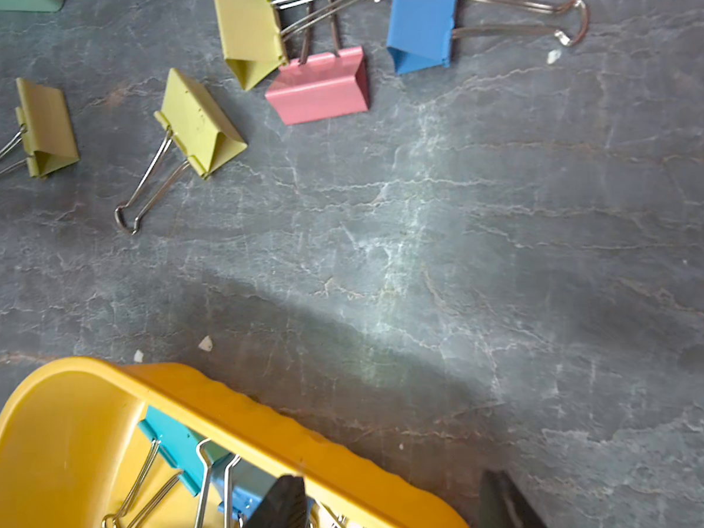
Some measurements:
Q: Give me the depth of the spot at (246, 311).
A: It's 23.8 centimetres away.
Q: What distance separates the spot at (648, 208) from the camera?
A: It's 17.6 centimetres away.
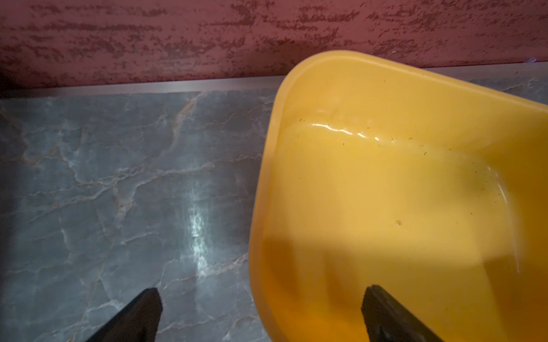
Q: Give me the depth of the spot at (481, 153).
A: It's 20.9 centimetres away.
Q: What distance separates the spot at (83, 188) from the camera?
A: It's 14.7 centimetres away.
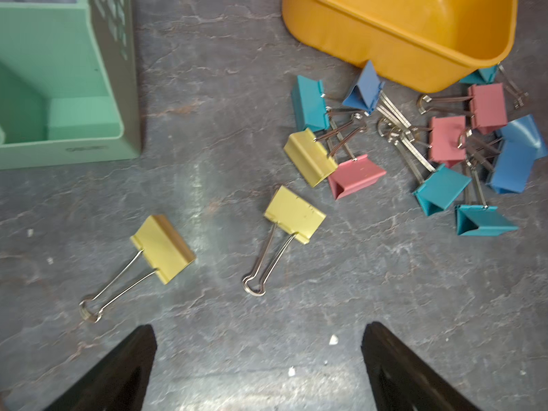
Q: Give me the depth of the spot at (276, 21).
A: It's 27.3 centimetres away.
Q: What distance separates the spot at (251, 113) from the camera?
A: It's 24.8 centimetres away.
